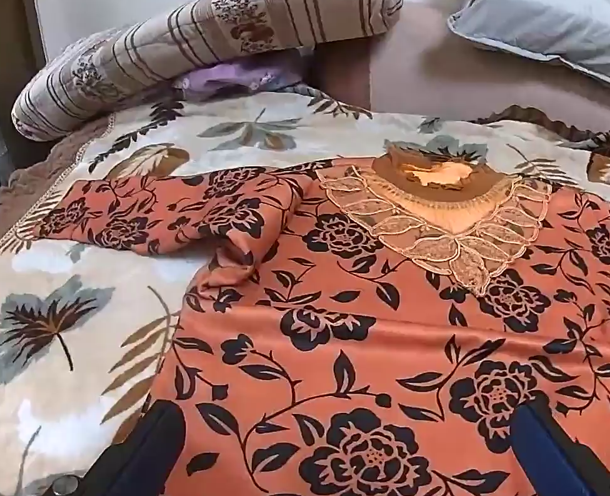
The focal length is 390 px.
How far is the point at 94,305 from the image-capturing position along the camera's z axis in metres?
0.31

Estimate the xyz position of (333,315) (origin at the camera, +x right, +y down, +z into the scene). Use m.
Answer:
(0.020, 0.047, 0.267)

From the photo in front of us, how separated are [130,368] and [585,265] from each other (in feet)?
1.46

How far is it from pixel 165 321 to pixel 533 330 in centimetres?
30.6

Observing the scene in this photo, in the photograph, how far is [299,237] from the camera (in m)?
0.38

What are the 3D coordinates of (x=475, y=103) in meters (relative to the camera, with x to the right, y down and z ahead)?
(0.288, -0.260, 0.589)

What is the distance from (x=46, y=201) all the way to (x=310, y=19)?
0.47 m

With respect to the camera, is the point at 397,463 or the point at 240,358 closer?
the point at 397,463

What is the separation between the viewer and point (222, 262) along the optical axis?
0.32 meters

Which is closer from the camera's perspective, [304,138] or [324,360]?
[324,360]

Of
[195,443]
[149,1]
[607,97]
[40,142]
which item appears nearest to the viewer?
[195,443]

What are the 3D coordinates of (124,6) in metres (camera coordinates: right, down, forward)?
(-0.528, -0.698, 0.849)

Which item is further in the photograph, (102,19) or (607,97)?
(102,19)

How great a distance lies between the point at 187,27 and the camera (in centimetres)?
48.9

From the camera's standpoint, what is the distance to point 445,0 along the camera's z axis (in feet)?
2.38

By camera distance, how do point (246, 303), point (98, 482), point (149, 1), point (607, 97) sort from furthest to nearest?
point (149, 1) → point (607, 97) → point (246, 303) → point (98, 482)

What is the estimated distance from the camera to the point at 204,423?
22.3 centimetres

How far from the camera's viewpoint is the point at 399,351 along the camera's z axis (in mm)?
254

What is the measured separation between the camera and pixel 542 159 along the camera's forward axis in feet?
1.67

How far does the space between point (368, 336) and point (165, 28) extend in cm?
53.0

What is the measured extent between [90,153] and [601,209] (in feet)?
2.54

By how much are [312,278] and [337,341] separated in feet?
0.27

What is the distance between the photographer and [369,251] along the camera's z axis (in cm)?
35.7
